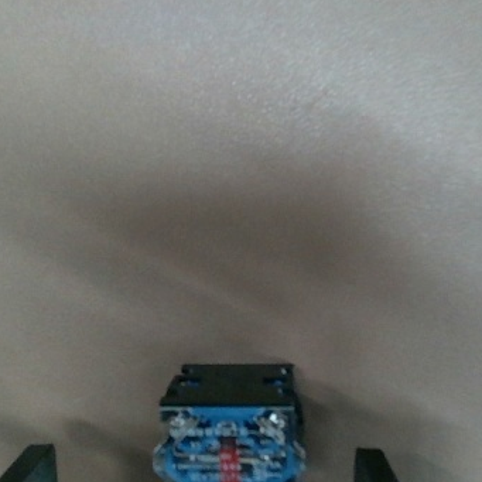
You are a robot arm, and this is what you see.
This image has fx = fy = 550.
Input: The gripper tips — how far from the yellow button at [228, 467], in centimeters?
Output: 3.5 cm
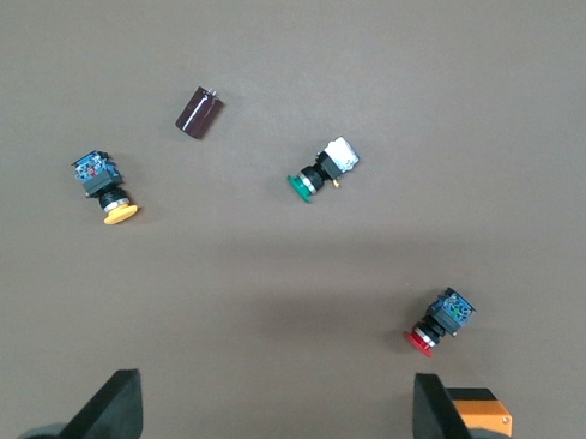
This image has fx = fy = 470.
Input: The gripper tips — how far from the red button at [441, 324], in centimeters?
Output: 40.0 cm
